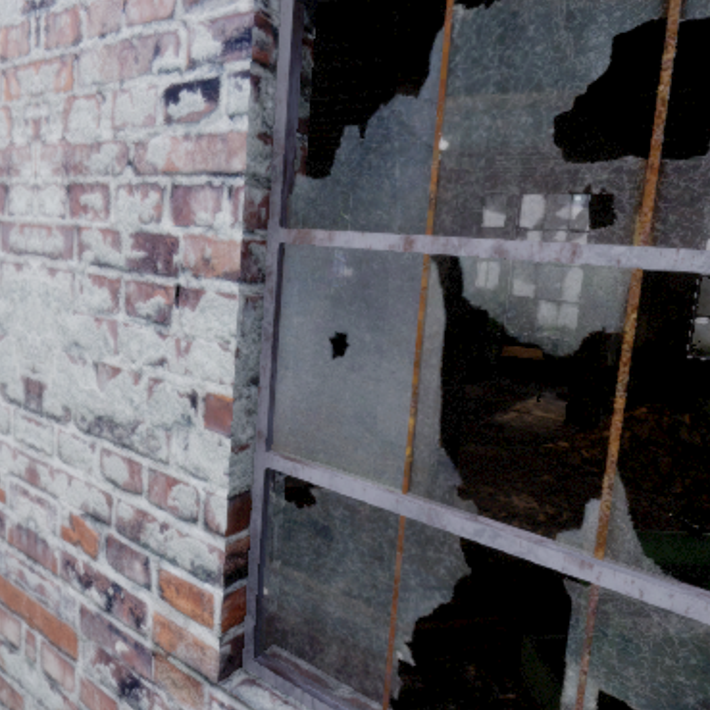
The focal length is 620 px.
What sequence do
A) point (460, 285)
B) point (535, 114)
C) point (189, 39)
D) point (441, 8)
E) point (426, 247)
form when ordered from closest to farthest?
point (426, 247) → point (189, 39) → point (441, 8) → point (460, 285) → point (535, 114)

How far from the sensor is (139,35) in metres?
2.16

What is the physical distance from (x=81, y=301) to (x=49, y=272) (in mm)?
274

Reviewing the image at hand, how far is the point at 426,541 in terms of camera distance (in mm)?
5294

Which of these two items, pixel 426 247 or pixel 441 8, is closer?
pixel 426 247

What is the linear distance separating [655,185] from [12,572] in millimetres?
11724

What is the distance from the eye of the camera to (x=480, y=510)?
6507mm

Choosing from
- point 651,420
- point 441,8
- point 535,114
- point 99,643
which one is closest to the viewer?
point 99,643

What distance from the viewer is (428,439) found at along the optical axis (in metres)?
5.11

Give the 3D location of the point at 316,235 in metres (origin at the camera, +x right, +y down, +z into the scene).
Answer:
(-0.12, -0.38, 1.94)

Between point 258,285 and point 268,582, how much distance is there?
1.09 meters

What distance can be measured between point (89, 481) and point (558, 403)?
10593 mm

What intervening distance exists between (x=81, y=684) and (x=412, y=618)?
7.46 ft

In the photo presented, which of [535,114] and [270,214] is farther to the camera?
[535,114]

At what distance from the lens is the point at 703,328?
68.4ft

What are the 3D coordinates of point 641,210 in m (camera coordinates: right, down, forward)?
(5.66, -2.88, 12.24)

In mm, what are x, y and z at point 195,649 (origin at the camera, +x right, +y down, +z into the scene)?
(-585, 1069, 2276)

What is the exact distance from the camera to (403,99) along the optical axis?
4.79m

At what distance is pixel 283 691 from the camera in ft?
7.24

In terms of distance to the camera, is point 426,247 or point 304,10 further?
point 304,10

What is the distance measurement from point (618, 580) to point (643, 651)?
4.28 feet

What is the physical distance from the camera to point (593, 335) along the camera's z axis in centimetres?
1007

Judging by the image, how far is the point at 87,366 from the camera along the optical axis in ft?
8.27
